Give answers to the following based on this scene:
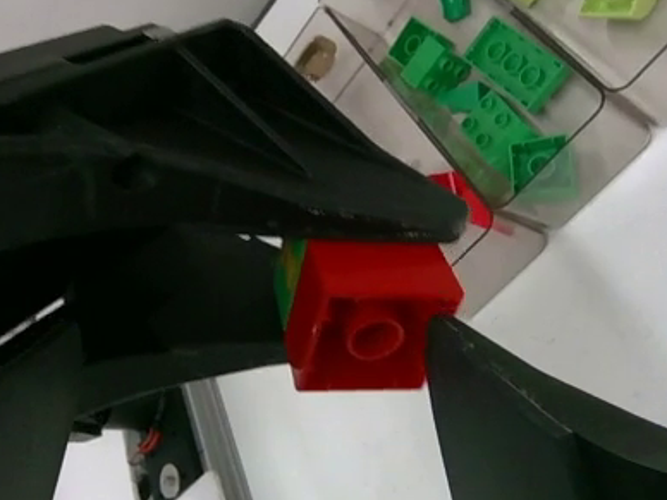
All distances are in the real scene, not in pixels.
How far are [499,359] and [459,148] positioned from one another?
0.31 metres

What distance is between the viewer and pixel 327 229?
0.15m

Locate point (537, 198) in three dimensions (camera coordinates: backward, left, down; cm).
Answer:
(-36.2, -10.5, -2.7)

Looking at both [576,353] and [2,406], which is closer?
[2,406]

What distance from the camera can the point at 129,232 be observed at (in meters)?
0.18

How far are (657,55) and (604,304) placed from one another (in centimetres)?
13.0

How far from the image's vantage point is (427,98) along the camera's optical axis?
0.44 metres

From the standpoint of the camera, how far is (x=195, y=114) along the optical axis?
0.522 ft

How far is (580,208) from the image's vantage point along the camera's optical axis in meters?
0.39

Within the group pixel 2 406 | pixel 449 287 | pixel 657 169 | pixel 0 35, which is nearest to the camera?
pixel 2 406

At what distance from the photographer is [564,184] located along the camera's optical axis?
14.28 inches

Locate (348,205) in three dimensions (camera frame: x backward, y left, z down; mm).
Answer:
(-148, -3, -10)

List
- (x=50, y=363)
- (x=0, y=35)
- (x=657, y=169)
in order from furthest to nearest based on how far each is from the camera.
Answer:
(x=0, y=35) > (x=657, y=169) > (x=50, y=363)

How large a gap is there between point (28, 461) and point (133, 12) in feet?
2.14

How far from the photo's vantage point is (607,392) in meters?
0.36

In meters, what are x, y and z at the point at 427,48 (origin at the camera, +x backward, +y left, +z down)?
(-0.445, -0.060, -0.130)

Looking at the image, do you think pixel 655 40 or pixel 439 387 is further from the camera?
pixel 655 40

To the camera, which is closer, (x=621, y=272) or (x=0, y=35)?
(x=621, y=272)

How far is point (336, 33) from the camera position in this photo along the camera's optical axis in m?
0.51

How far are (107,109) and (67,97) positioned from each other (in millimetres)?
12

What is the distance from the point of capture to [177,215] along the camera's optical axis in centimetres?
13.5

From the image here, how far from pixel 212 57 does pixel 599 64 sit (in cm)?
29.7

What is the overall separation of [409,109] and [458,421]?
1.027 feet
